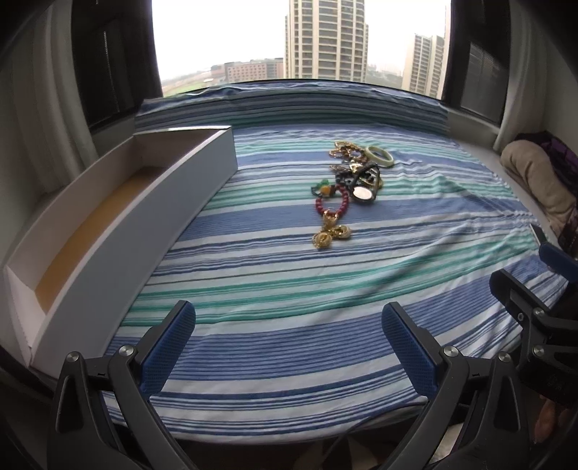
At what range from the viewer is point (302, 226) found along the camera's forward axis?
0.334m

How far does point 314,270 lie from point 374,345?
119mm

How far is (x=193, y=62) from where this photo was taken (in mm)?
590

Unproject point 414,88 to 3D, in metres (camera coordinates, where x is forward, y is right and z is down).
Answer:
(0.720, 0.585, -0.693)

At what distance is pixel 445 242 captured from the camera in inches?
11.77

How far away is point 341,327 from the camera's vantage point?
0.743 feet

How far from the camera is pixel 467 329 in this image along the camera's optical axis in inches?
7.91

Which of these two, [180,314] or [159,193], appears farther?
[159,193]

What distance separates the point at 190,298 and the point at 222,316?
51 millimetres

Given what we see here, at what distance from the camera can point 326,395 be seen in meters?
0.175

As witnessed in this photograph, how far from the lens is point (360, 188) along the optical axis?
1.256 feet

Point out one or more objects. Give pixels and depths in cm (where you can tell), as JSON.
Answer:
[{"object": "long white box", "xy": [120, 232], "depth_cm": 20.6}, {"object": "striped sheet", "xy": [324, 289], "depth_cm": 26.0}, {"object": "red bead bracelet", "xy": [330, 205]}, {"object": "pale bangle", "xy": [378, 156]}]

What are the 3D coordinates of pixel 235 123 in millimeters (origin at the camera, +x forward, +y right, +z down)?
(628, -162, -367)

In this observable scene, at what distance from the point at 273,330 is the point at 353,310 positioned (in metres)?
0.093

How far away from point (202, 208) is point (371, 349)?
33.1 centimetres

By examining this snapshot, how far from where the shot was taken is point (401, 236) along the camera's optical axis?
314mm

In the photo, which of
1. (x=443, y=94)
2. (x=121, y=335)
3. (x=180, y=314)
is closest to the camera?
(x=180, y=314)

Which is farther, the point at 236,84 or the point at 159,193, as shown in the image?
the point at 236,84
